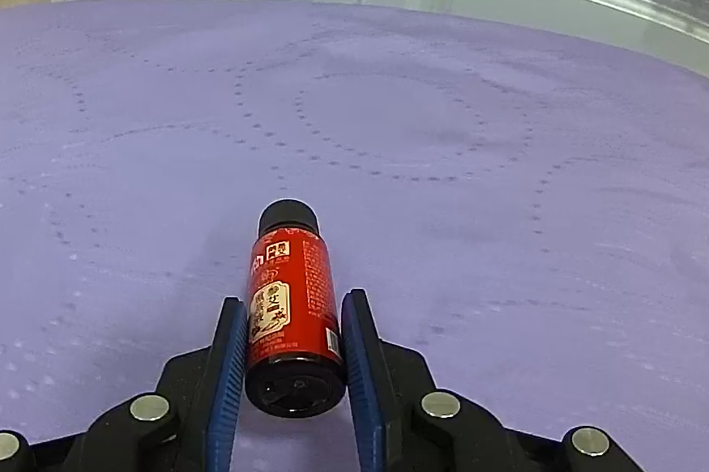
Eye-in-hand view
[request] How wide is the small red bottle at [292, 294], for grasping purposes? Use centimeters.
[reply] About 2.2 centimetres.
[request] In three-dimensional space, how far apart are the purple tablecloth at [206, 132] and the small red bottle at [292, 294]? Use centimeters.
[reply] About 13.9 centimetres.
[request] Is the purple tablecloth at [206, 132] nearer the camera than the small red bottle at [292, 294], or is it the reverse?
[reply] The small red bottle.
